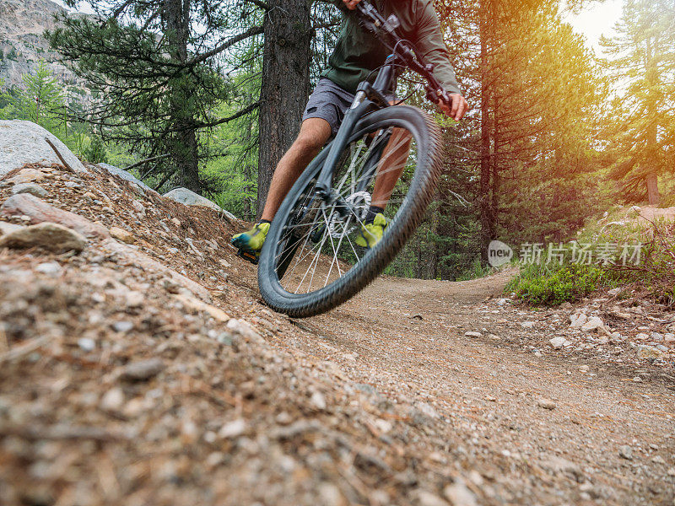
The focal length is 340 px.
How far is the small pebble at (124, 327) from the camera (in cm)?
70.7
